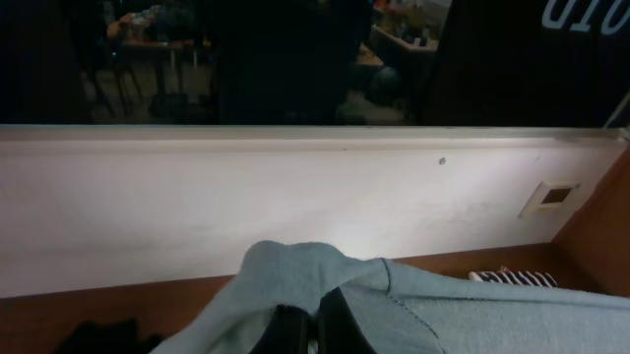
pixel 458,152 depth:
71.7 cm
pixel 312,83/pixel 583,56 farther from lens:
pixel 583,56
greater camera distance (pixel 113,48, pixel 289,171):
pixel 289,171
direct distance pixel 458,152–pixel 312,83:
37.1 cm
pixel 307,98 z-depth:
60.4 cm
